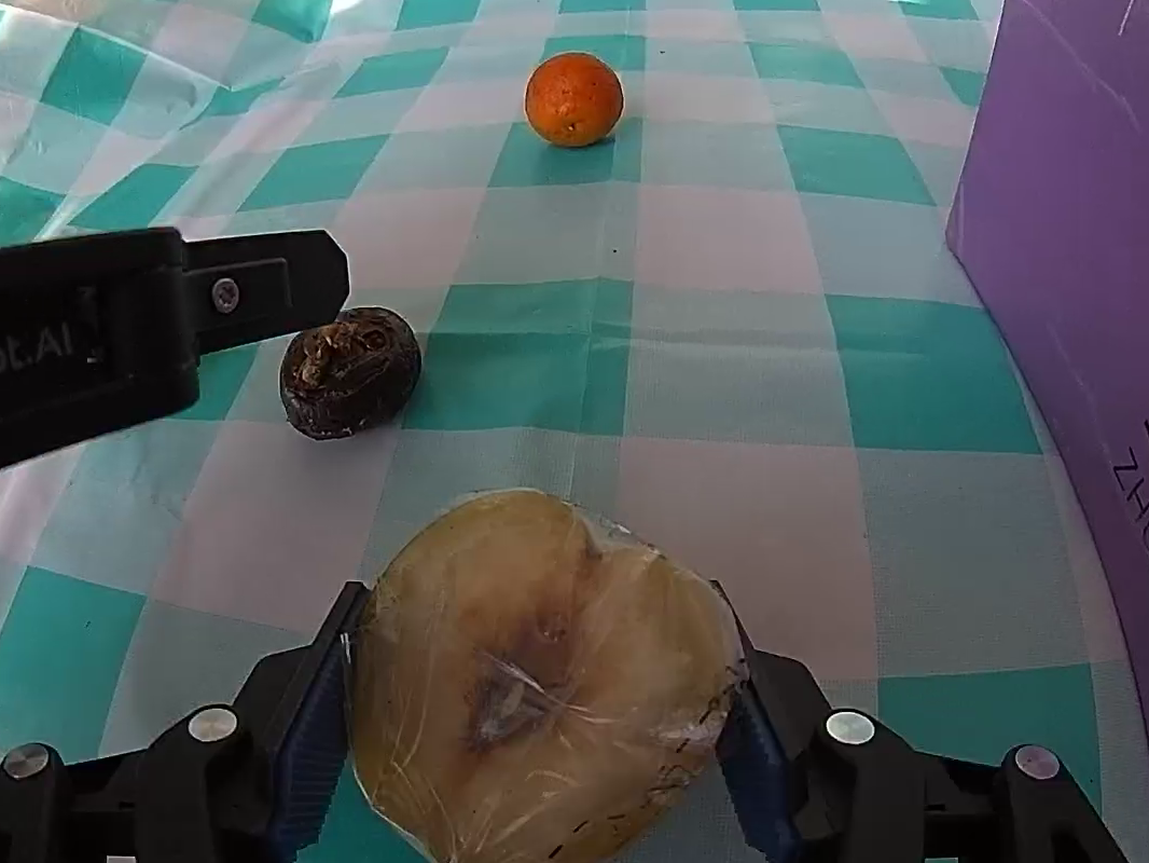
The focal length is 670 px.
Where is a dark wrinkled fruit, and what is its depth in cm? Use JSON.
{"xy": [350, 372], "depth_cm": 15.6}
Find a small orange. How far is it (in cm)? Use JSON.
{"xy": [571, 90], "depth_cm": 22.0}
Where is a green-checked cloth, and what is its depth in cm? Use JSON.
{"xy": [716, 328], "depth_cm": 17.5}
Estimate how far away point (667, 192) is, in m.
0.218
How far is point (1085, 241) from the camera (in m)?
0.108
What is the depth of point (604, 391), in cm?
16.6
